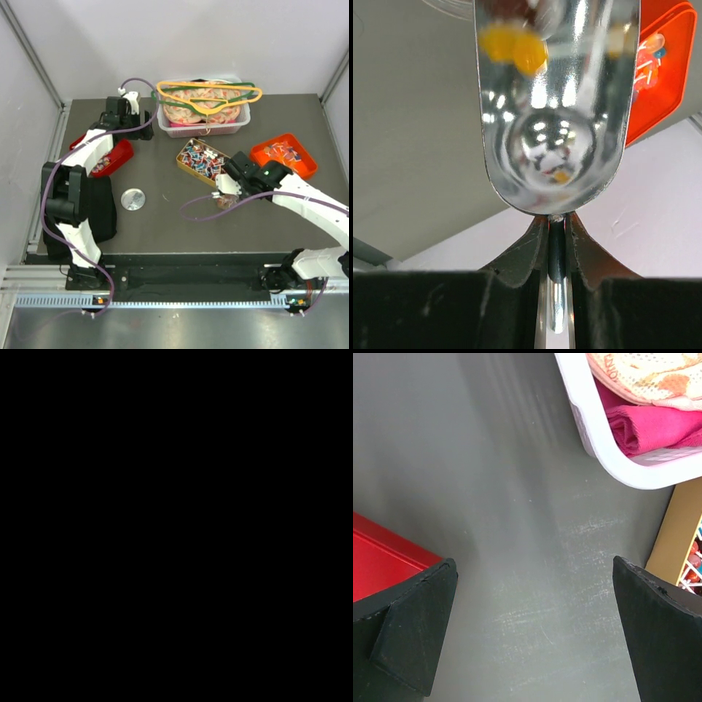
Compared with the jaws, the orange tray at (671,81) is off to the right.
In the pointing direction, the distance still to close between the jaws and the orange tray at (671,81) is 10.1 inches.
